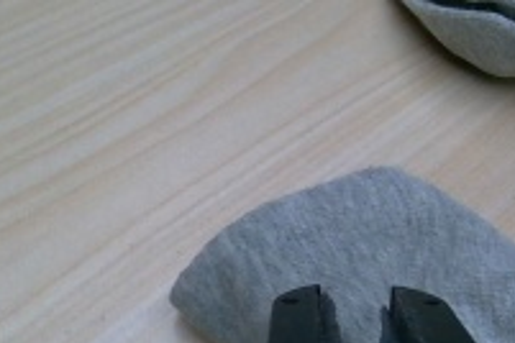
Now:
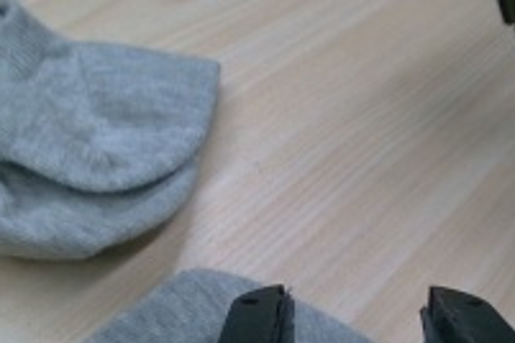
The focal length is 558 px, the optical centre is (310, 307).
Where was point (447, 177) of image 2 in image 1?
out of view
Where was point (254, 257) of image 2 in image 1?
out of view
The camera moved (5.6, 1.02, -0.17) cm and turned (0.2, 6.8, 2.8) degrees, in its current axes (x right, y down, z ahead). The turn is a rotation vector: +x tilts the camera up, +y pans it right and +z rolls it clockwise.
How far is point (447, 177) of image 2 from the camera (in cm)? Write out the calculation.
Same point in image 1: out of view, so can't triangulate
Estimated depth: about 18.5 cm
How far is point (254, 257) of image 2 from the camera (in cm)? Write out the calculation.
Same point in image 1: out of view, so can't triangulate
Estimated depth: about 15.6 cm
